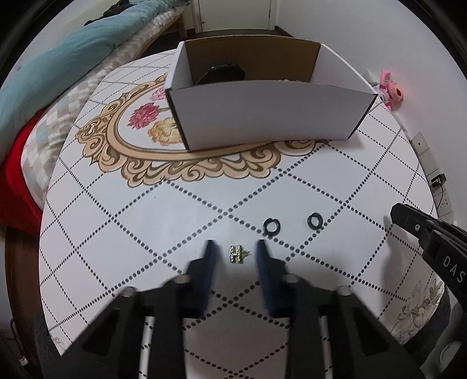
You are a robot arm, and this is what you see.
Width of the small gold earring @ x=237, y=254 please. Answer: 1.5 cm
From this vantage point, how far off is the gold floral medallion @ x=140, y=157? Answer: 16.1 cm
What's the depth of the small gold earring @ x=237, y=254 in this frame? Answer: 12.7 cm
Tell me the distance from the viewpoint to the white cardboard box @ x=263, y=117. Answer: 13.3 cm
